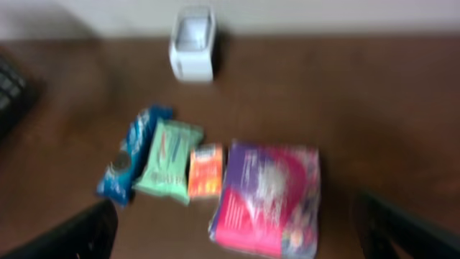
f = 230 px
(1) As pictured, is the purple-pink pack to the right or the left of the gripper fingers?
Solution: right
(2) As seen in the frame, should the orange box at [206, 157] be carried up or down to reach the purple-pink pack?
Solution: down
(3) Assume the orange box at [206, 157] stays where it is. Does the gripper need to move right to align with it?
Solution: no
